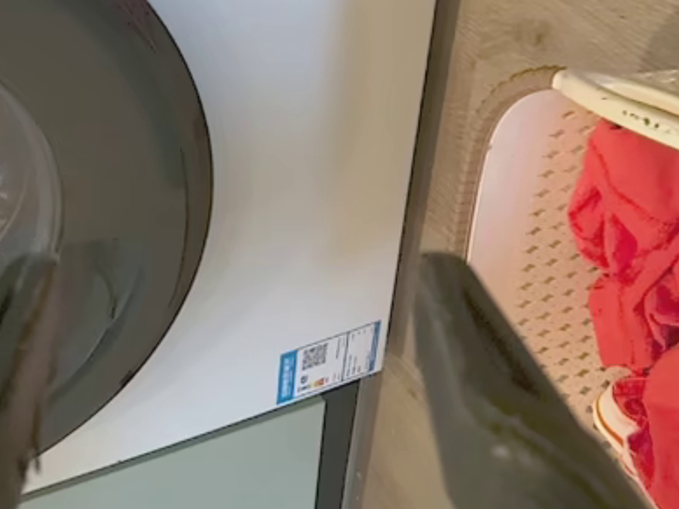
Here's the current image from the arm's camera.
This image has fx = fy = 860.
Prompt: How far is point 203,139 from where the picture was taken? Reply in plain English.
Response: Looking through the camera, point 203,139 is about 56.6 cm away.

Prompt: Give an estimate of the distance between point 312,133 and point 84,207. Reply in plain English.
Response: The Euclidean distance from point 312,133 to point 84,207 measures 18.5 cm.

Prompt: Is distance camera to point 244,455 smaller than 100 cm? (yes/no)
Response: yes

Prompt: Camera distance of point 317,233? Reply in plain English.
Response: The z-distance from the camera to point 317,233 is 72.3 cm.

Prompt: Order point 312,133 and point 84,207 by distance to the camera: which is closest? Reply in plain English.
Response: In the comparison between point 312,133 and point 84,207, the closer to the camera is point 84,207.

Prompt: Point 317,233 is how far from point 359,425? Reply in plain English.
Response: Between point 359,425 and point 317,233, the distance is 32.9 cm.

